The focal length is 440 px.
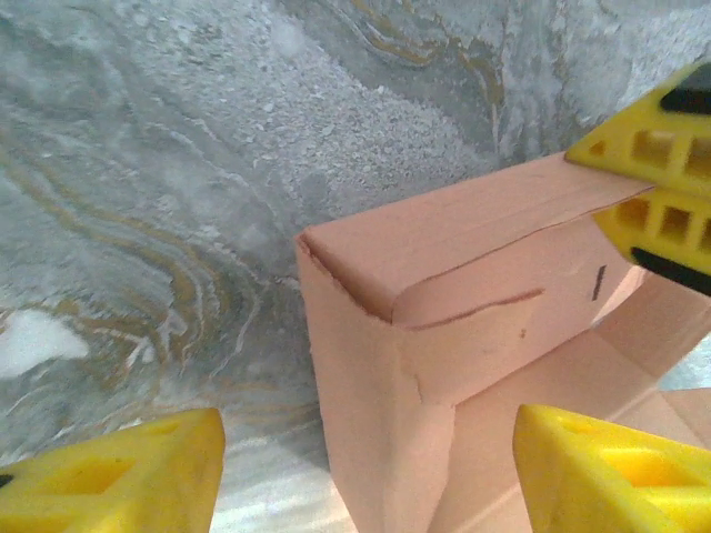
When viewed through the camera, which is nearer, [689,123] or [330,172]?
[689,123]

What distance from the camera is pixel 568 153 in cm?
13.8

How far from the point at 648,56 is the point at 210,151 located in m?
0.258

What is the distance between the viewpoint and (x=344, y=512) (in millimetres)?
163

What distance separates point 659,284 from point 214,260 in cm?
21.9

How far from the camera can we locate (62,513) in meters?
0.058

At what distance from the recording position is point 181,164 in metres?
0.140

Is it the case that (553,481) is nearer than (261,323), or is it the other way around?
(553,481)

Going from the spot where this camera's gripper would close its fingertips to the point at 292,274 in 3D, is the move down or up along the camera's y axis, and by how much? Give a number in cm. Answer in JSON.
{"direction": "up", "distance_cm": 3.2}

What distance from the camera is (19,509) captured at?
5.8 cm

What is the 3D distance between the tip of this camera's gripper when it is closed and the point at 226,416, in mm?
71

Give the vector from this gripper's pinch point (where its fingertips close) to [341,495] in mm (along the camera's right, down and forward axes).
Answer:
(-8, 46, 61)

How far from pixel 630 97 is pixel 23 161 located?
284 millimetres

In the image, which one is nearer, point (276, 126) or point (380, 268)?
point (380, 268)

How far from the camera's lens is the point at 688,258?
0.379ft

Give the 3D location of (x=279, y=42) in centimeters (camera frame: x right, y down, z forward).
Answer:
(-2.9, -8.0, 15.5)

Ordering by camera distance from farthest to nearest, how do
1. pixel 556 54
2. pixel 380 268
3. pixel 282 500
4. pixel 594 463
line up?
pixel 556 54, pixel 282 500, pixel 380 268, pixel 594 463

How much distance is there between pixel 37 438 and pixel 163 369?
0.037 meters

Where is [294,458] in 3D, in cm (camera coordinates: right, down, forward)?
(-2.3, 6.8, 15.4)

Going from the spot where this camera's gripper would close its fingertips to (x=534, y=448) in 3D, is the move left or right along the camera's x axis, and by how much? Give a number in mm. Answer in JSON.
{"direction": "right", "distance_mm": 32}

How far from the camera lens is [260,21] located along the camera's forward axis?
152 mm

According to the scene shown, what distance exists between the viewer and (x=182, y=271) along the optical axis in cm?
13.9

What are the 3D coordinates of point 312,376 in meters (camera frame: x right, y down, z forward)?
(-0.017, 0.040, 0.158)

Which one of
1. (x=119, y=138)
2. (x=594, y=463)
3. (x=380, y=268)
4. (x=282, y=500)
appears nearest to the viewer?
(x=594, y=463)

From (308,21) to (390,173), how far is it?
6.3cm

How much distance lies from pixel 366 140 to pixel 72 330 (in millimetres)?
118

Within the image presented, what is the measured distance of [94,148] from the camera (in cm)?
12.9
